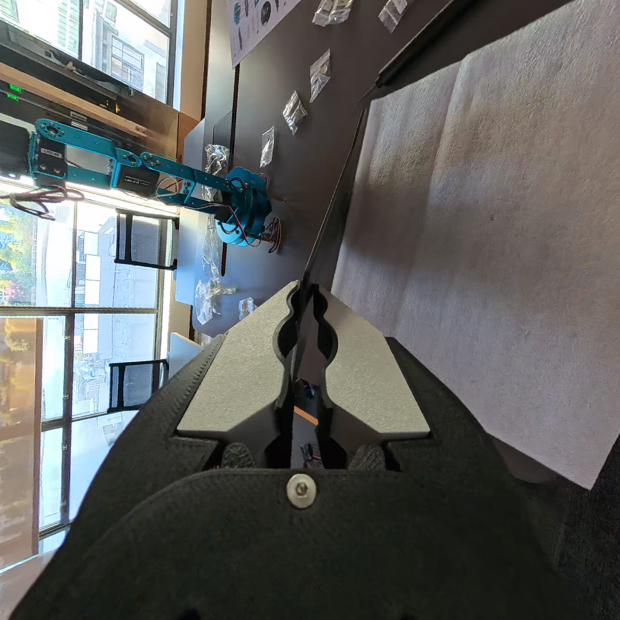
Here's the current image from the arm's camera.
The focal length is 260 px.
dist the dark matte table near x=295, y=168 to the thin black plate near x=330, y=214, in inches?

Estimated: 8.8 inches.

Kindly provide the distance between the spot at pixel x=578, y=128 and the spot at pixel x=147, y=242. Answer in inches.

The distance is about 102.0 inches.

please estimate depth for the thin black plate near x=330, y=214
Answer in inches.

It's 10.3 inches away.

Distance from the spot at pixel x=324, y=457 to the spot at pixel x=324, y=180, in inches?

Just about 15.9 inches.

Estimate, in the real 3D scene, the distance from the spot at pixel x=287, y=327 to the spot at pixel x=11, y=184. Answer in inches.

Straight line: 86.0 inches.

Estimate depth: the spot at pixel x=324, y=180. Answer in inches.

Depth: 15.1 inches.

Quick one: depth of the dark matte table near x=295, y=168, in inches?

Looks like 17.0 inches.

